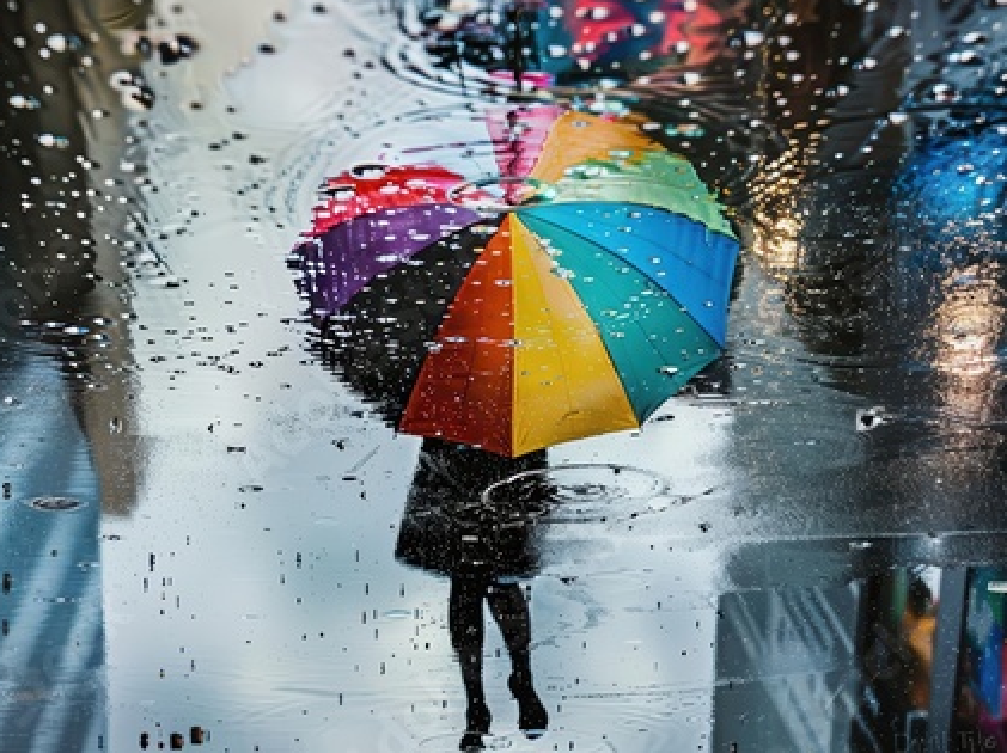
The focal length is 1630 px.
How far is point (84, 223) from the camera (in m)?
3.49
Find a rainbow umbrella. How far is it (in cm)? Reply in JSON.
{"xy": [520, 285], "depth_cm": 376.6}
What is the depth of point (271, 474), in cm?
464.1
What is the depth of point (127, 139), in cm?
317.2
